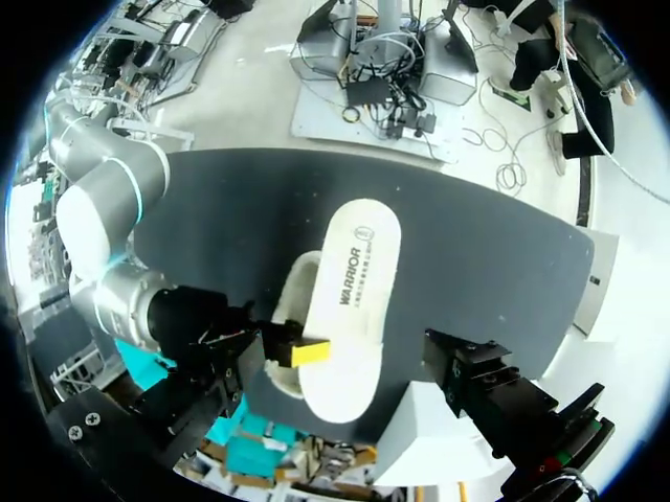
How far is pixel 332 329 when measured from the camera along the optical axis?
19.7 centimetres

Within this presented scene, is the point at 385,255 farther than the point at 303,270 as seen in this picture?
No

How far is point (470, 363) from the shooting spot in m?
0.059

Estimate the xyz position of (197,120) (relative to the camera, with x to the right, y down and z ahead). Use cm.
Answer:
(-95.9, -91.3, 103.5)

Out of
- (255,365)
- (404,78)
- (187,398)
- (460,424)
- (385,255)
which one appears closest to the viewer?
(187,398)

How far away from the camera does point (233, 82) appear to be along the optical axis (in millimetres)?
945

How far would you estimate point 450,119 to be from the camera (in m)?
0.785

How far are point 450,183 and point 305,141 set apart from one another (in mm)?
902

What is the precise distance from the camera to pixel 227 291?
39.8cm

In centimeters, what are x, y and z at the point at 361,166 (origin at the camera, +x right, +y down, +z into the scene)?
(3.1, -13.3, 30.6)

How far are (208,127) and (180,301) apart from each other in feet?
4.609

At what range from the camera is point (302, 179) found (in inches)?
12.74

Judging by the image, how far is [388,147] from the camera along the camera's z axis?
88.4 centimetres

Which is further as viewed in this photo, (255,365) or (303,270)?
(303,270)

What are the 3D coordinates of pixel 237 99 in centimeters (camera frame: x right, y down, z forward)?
(-62.3, -94.7, 97.2)

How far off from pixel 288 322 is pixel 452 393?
178 mm

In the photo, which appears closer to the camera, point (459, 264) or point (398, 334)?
point (459, 264)

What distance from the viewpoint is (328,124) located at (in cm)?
89.5

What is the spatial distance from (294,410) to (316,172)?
1.783 feet

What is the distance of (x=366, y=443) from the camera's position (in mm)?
454

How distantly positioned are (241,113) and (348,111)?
0.644 meters

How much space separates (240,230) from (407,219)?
280 mm

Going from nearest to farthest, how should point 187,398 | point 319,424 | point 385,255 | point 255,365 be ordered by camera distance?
point 187,398, point 255,365, point 385,255, point 319,424
